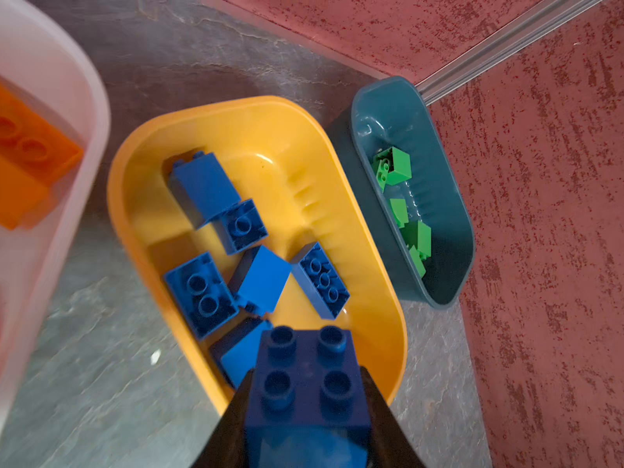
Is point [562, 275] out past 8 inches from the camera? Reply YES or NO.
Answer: YES
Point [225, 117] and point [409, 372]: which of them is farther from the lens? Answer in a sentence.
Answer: Point [409, 372] sits farther back.
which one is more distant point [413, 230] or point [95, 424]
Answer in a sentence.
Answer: Point [413, 230] is further away.
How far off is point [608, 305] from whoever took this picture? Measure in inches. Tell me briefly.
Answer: Estimated at 14.9 inches.
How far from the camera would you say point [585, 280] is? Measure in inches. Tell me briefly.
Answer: 15.4 inches, roughly.
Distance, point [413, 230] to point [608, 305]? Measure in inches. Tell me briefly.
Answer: Estimated: 11.8 inches.
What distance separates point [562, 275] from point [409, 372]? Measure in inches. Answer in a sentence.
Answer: They're about 11.2 inches apart.
